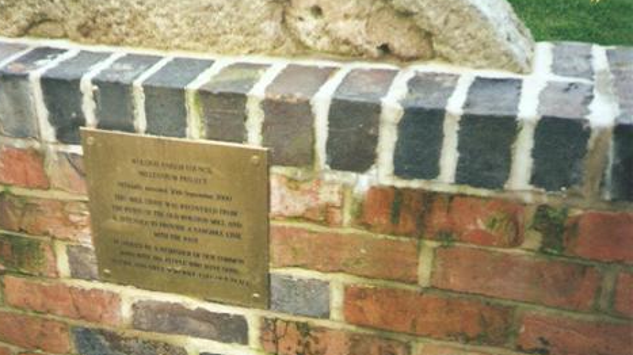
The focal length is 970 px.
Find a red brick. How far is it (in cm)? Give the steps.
Position in the image: (515, 277)
Opposite edges: (434, 266), (597, 289)
Size in pixels = √((597 - 434)² + (289 - 266)²) = 165 px
Physical size ≈ 21.3 cm
Distance = focal length × physical size / size in pixels = 970 × 21.3 / 165 = 125.2 cm
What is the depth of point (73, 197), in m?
1.420
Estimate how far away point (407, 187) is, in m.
1.248
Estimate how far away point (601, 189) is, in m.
1.169
